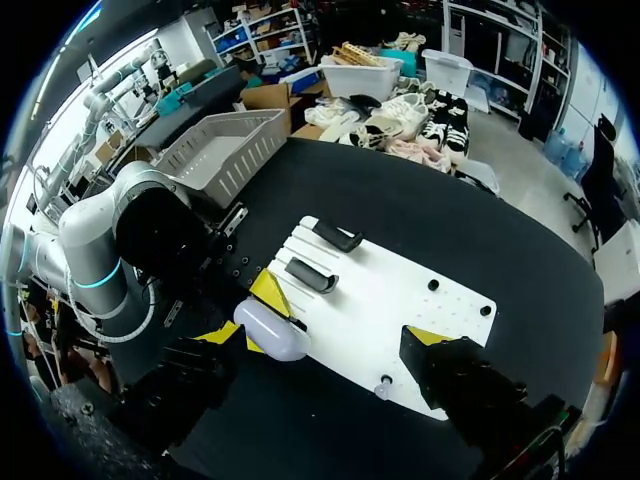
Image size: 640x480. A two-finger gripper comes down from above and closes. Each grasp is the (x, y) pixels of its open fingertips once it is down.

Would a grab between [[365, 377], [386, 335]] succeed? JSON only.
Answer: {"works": false, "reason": "misses"}

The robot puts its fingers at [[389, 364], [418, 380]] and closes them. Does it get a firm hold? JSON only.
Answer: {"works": false, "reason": "misses"}

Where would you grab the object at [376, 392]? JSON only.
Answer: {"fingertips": [[366, 377], [398, 390]]}

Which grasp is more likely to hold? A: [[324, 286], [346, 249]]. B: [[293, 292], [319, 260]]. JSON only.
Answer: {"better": "B", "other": "finger_hits_object"}

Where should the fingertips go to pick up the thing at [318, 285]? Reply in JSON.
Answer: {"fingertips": [[305, 296], [323, 266]]}

